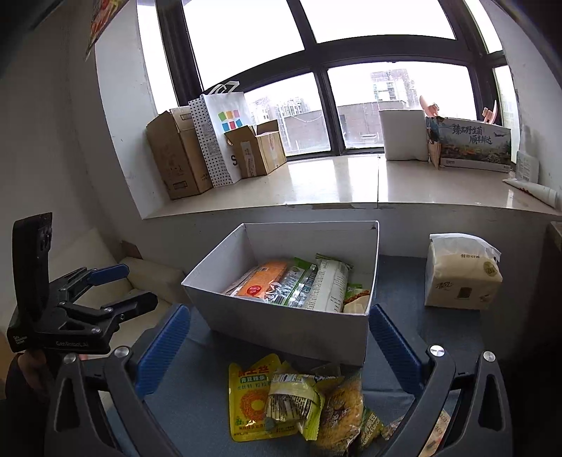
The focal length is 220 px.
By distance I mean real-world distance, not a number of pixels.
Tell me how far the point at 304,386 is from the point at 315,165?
740 mm

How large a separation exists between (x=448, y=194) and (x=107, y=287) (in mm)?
1541

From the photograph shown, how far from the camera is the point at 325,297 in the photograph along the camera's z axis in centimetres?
31.1

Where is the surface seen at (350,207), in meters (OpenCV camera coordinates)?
(0.149, -0.073, 0.418)

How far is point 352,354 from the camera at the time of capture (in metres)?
0.242

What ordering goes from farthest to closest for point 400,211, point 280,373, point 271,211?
1. point 271,211
2. point 400,211
3. point 280,373

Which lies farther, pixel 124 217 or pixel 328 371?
pixel 124 217

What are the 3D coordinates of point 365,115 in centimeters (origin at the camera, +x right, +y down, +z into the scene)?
(37.6, -54.5, 74.9)

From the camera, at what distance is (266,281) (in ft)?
1.266

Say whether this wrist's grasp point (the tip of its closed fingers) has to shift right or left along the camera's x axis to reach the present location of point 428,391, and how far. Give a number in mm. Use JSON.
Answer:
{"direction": "right", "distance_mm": 46}

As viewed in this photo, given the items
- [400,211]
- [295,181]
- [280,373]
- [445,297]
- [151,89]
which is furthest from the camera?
[151,89]

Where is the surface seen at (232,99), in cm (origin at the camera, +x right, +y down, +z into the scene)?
(-20.3, -64.6, 80.1)

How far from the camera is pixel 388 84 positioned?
62.2 cm

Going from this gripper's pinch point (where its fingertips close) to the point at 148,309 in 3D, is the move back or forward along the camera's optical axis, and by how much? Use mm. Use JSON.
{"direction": "forward", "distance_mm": 29}

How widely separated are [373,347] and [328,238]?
8.39 inches

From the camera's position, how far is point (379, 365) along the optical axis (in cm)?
24.4

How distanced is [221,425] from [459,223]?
539 mm

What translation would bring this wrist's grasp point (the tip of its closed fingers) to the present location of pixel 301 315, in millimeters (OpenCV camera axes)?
(26, 44, 103)

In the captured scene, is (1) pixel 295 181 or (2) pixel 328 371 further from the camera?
(1) pixel 295 181

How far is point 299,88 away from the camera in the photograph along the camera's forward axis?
31.19 inches

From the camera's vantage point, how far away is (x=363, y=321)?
0.652 ft

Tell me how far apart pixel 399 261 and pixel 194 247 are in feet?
2.138

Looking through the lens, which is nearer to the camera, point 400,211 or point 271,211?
point 400,211

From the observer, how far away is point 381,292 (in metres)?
0.356

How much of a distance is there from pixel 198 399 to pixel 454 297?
0.436 metres

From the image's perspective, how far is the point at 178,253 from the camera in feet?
2.703

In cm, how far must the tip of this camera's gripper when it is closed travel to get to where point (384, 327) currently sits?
6.5
